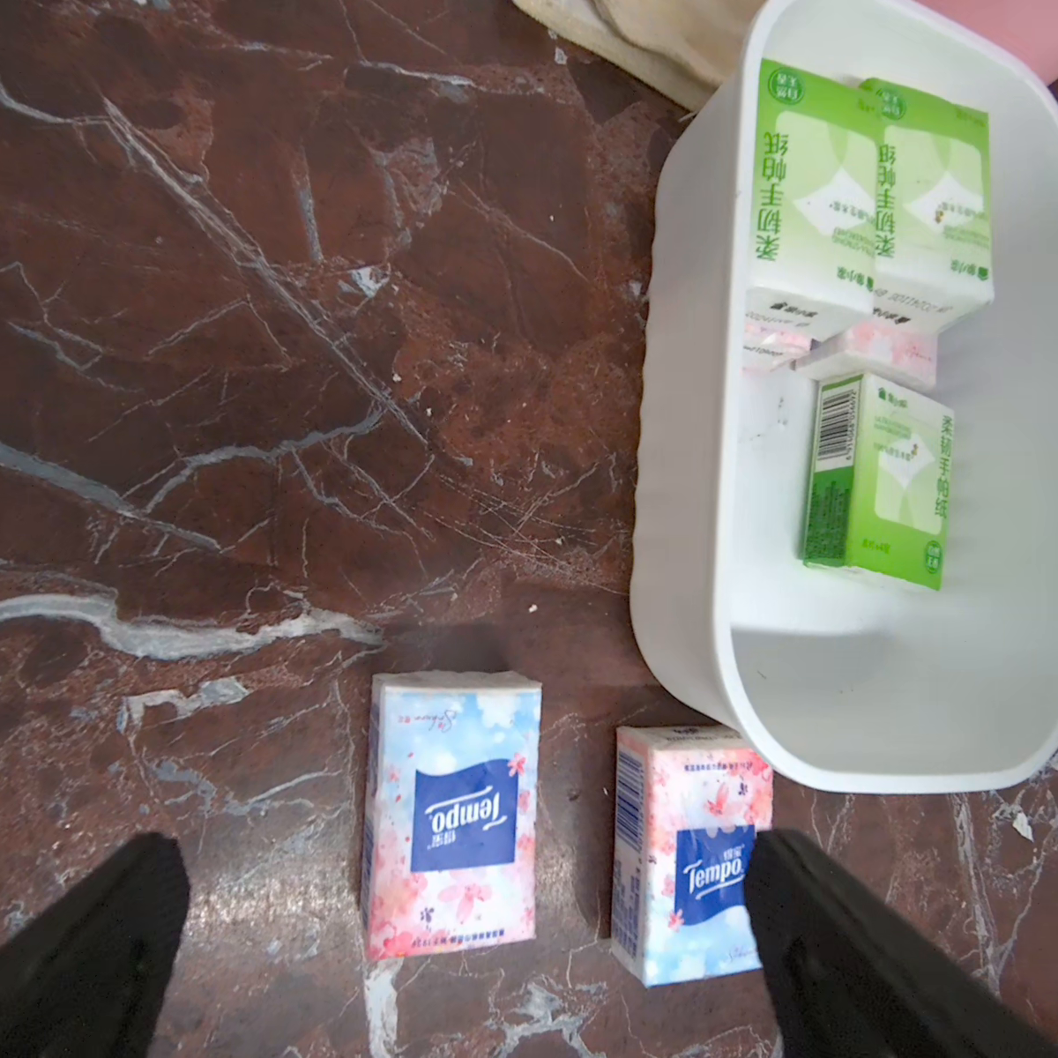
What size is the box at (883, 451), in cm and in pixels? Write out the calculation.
True size ≈ 7.2 cm
Edge pixels: (871, 571), (890, 382)
Apparent size = √((890 - 871)² + (571 - 382)²) = 190 px
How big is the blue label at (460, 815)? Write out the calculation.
True size ≈ 3.1 cm
Edge pixels: (414, 815), (514, 815)
Apparent size = 514 - 414 = 100 px
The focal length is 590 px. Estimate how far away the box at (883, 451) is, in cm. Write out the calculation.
Depth = focal length × true size / apparent size = 590 × 7.2 / 190 = 22.4 cm
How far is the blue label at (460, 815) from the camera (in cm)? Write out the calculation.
Depth = focal length × true size / apparent size = 590 × 3.1 / 100 = 18.3 cm
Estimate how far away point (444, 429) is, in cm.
21.1
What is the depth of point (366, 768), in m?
0.197
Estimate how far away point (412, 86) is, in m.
0.213
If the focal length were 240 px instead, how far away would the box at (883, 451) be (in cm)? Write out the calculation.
Depth = focal length × true size / apparent size = 240 × 7.2 / 190 = 9.1 cm
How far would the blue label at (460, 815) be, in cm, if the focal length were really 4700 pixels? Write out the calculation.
Depth = focal length × true size / apparent size = 4700 × 3.1 / 100 = 145.7 cm
